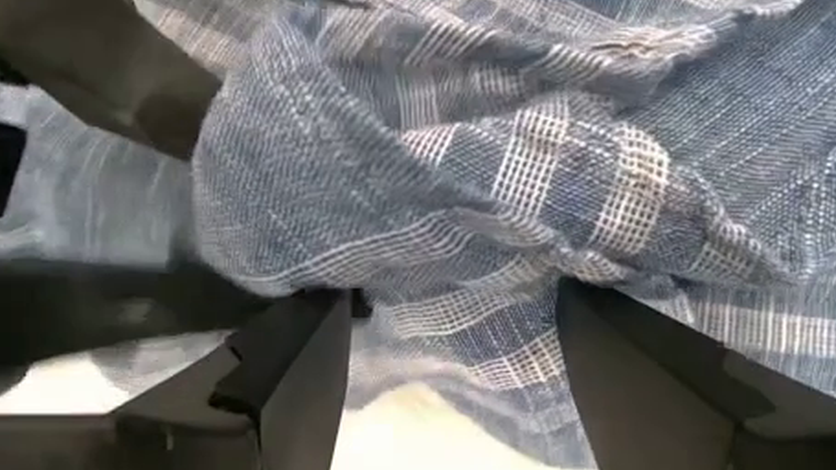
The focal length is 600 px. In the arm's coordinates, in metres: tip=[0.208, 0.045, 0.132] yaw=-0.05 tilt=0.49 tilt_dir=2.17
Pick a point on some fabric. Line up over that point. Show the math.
Fabric: pixel (599, 74)
Spot straight below the gripper: (453, 296)
Gap right in the picture: about 0.026 m
Gap up in the picture: about 0.039 m
Picture right, in the arm's axes = (cos(yaw), sin(yaw)) = (cos(-0.05), sin(-0.05)) = (0.999, -0.050)
Picture up, in the arm's axes = (-sin(yaw), cos(yaw)) = (0.050, 0.999)
Move = gap right * picture right + gap up * picture up = 0.026 * (0.999, -0.050) + 0.039 * (0.050, 0.999) = (0.028, 0.038) m
New position = tip + move = (0.208, 0.045) + (0.028, 0.038) = (0.236, 0.083) m
Distance to move = sqrt(0.028^2 + 0.038^2) = 0.047 m
Lined up already (within 0.02 m)? 0.047 >= 0.02, so no
